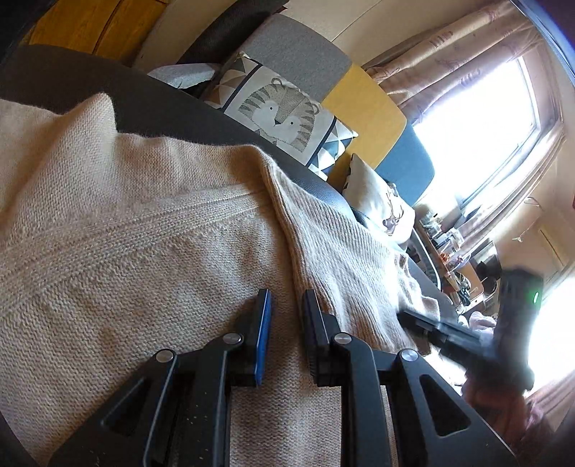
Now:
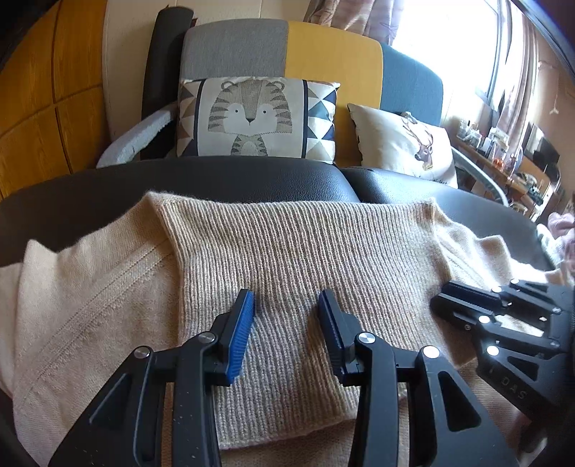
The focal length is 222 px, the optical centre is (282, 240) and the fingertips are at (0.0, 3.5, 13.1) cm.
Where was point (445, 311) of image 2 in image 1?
[408, 322]
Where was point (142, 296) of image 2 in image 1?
[248, 231]
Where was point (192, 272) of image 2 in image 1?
[293, 232]
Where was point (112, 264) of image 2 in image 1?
[206, 183]
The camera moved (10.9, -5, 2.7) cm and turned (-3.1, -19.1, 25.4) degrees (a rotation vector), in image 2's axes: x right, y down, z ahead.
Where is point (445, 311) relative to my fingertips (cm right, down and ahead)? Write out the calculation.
Same point in image 1: (408, 322)
Lens distortion: too large to triangulate
Depth ≈ 12.3 cm
Right of the camera ≈ 11.8 cm
Down from the camera ≈ 5.2 cm
From the fingertips = (right, down, depth) - fingertips = (11.8, 5.2, 12.3) - (0.0, 3.5, 13.1) = (11.8, 1.7, -0.8) cm
Between the fingers? no
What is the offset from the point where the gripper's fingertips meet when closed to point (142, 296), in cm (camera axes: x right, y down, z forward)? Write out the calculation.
Same point in image 1: (248, 231)
Lens distortion: too large to triangulate
Depth ≈ 11.6 cm
Right of the camera ≈ -8.9 cm
Down from the camera ≈ 3.6 cm
From the fingertips = (right, down, depth) - fingertips = (-8.9, 3.6, 11.6) - (0.0, 3.5, 13.1) = (-8.9, 0.1, -1.5) cm
Between the fingers? no
